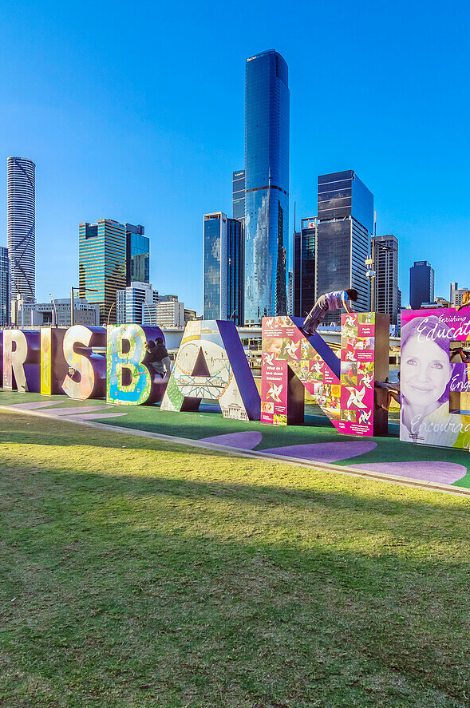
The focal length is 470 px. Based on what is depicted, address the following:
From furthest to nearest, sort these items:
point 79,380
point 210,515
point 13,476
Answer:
point 79,380, point 13,476, point 210,515

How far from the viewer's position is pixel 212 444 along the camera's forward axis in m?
10.0

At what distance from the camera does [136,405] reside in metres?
16.4

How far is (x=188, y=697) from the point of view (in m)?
2.50

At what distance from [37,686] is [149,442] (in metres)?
7.58

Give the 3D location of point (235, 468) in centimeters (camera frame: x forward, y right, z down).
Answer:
(783, 0, 193)

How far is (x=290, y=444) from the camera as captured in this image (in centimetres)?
1013

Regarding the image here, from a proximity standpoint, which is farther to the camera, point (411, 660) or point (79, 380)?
point (79, 380)

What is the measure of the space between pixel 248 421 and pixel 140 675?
10.7 meters

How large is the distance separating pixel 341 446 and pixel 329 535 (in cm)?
519

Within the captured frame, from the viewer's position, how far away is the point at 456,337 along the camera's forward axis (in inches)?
382

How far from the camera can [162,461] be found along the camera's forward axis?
8285mm

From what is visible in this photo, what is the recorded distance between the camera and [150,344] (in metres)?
15.9

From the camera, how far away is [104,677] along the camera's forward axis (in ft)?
8.70

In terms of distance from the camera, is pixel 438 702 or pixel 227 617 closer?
pixel 438 702

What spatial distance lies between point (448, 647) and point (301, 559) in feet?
4.92

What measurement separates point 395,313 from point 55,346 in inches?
1475

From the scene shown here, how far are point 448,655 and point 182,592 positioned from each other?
6.17ft

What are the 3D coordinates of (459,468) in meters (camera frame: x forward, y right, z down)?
(8.00, 3.84, 1.98)

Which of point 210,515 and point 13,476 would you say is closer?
point 210,515

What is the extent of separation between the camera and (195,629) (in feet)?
10.3

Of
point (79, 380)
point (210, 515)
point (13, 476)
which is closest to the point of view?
point (210, 515)

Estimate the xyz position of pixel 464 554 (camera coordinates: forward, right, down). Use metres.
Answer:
(4.38, 2.15, 1.89)
